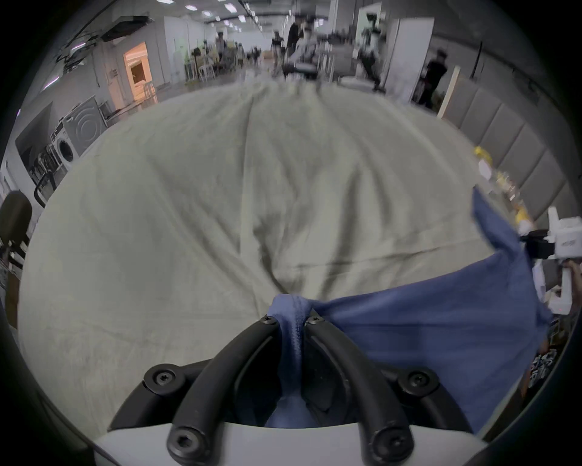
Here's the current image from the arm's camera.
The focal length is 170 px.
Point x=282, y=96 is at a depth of 35.2 centimetres.
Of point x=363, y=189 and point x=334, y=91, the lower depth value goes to point x=363, y=189.
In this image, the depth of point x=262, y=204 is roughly 16.1 centimetres.
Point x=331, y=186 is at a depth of 17.9 centimetres.
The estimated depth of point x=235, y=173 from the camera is 18.3 centimetres.
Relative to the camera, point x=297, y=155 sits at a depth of 20.4 centimetres.
